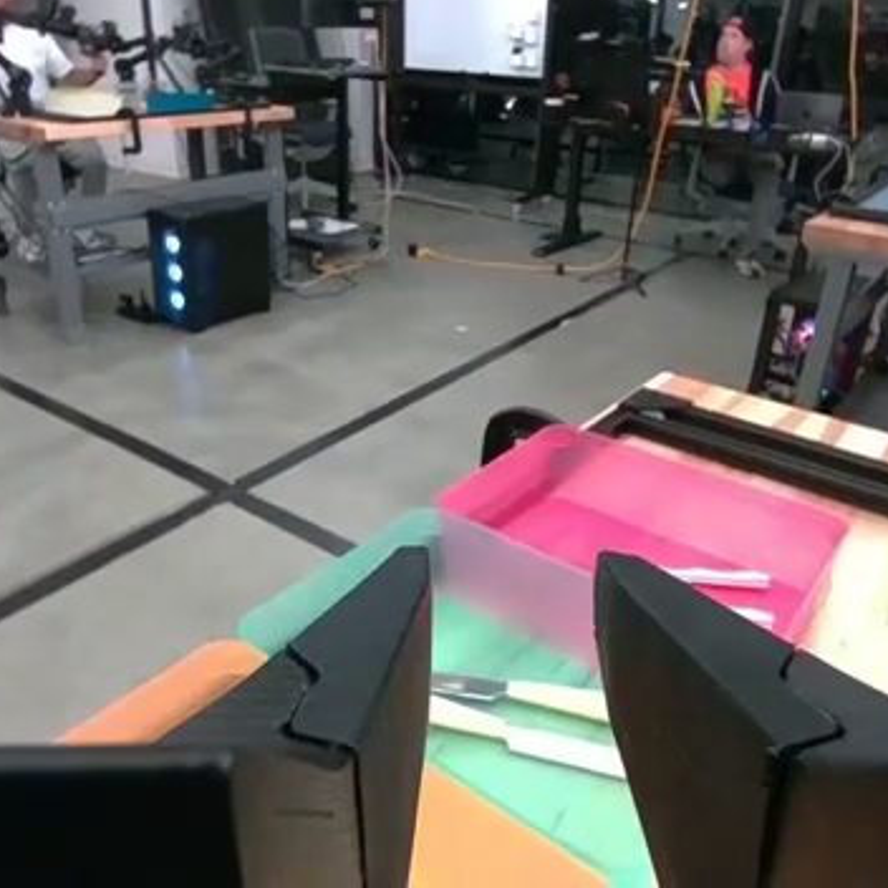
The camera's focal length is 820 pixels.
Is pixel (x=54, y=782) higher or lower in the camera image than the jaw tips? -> Pixel (x=54, y=782) is lower in the camera image.
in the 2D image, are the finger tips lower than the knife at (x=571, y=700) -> No.
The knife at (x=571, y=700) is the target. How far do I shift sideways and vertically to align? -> 7.0 centimetres to the right and 26.2 centimetres down, roughly.
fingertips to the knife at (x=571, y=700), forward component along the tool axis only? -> Approx. 31.7 centimetres.
